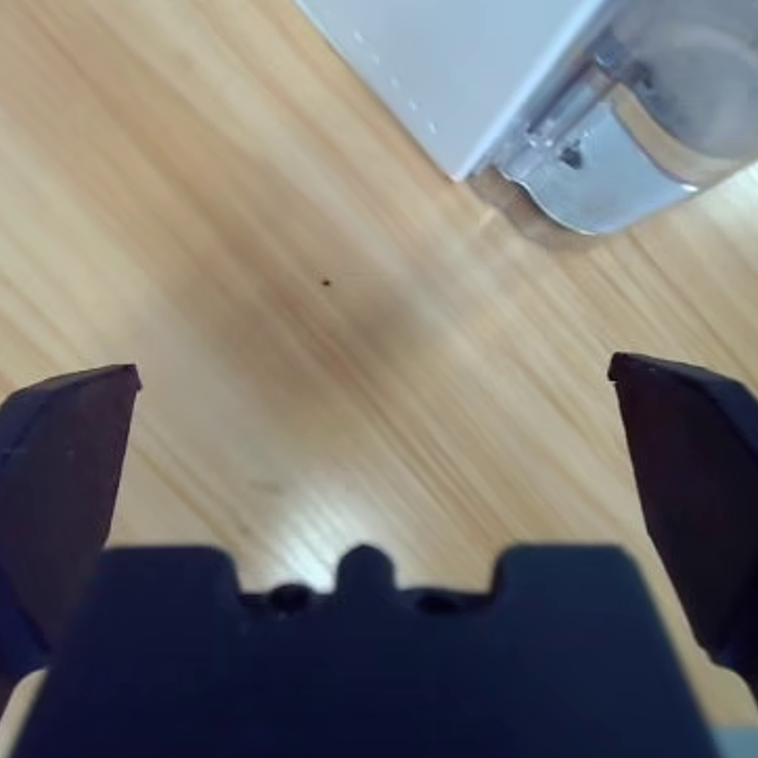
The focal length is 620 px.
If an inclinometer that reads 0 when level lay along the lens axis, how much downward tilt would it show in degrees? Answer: 78°
